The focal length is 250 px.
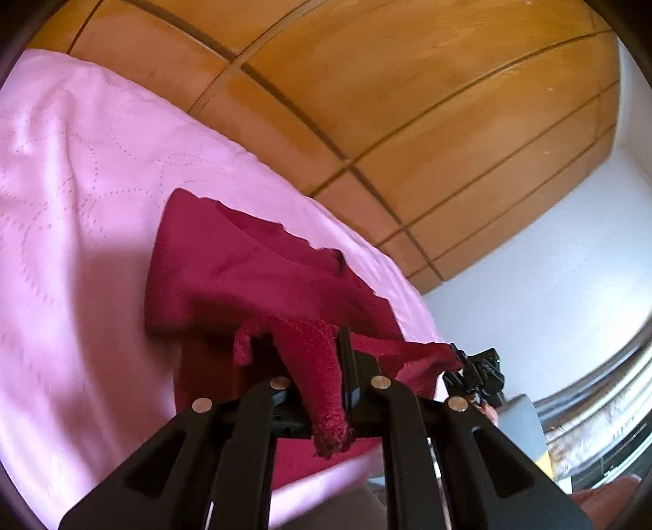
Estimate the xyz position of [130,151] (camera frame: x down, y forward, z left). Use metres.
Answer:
(-0.141, 0.202, 0.231)

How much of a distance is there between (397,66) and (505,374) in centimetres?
150.6

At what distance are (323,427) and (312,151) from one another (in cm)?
56.6

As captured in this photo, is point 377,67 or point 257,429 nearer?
point 257,429

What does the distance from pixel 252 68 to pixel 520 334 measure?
1.622 metres

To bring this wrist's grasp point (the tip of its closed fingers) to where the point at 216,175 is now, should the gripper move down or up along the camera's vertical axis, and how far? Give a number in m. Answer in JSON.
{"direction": "up", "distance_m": 0.176}

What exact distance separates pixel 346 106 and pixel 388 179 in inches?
10.52

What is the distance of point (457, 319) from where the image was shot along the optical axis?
1.324 metres

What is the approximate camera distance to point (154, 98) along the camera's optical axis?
0.281 metres

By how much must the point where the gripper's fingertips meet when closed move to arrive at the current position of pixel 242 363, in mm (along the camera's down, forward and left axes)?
(12, -14, 42)

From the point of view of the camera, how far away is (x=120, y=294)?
142mm

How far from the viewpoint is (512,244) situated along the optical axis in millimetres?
1198

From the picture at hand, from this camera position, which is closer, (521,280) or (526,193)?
(526,193)

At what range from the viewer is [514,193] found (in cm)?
86.4

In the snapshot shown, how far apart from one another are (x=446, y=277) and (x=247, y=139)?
129.8cm

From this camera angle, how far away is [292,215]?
466 mm

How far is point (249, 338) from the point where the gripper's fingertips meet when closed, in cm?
4.0

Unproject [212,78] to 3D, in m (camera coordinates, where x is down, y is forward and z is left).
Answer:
(-0.350, 0.317, 0.206)

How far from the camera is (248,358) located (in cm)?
11.7

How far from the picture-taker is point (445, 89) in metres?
0.441

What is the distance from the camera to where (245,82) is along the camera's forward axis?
1.151 ft

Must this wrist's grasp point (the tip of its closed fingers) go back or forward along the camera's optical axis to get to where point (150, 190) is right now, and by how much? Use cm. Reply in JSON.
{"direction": "forward", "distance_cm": 8.3}

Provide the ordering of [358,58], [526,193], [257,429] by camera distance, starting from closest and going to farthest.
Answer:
[257,429], [358,58], [526,193]

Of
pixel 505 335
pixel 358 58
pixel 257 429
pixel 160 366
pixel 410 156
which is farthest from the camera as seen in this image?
pixel 505 335

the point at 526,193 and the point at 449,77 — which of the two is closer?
the point at 449,77

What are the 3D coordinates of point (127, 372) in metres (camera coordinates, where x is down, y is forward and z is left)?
(0.067, 0.116, 0.131)

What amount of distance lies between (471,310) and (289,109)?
138.4 centimetres
